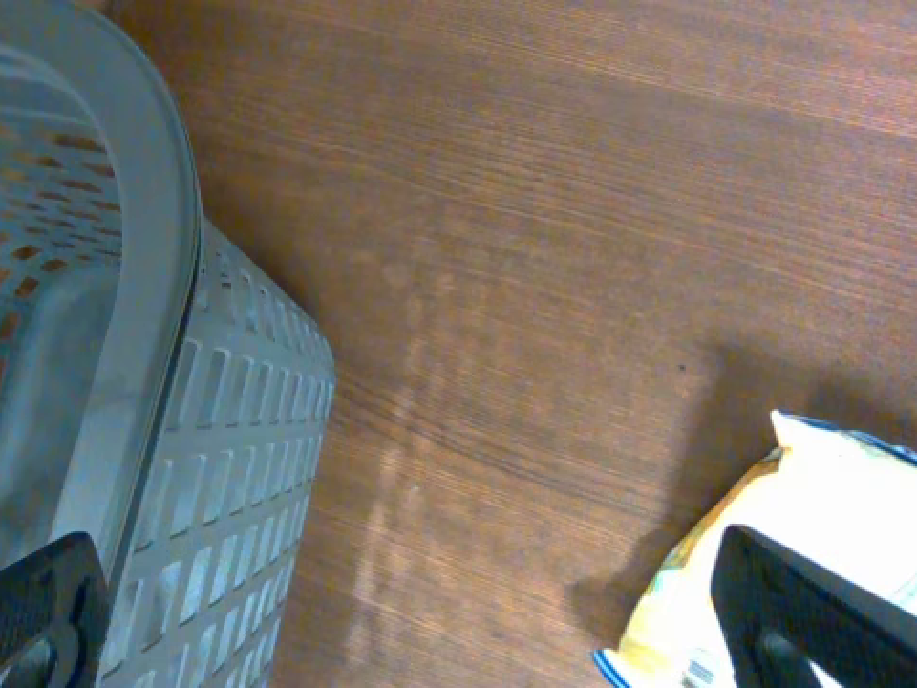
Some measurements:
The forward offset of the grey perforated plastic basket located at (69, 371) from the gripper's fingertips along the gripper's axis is 31.1 centimeters.
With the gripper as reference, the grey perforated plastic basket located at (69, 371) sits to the left.
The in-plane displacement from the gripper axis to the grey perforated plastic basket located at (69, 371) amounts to 24.3 centimeters left and 13.6 centimeters down.
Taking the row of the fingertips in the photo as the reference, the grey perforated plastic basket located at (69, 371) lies above it.
